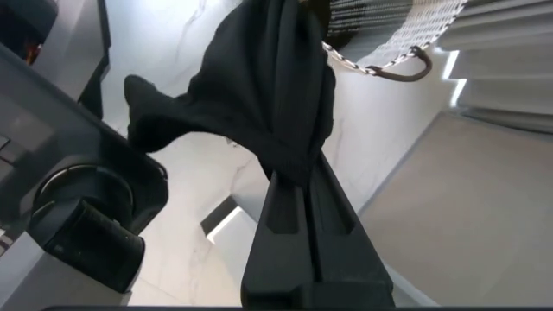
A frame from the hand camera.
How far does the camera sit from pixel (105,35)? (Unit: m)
0.545 m

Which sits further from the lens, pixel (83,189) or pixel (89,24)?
pixel (89,24)

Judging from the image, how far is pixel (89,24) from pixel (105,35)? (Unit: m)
0.033 m

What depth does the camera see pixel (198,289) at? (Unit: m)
1.088 m

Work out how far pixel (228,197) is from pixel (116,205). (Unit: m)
0.747 m

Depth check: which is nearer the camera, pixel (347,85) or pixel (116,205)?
pixel (116,205)

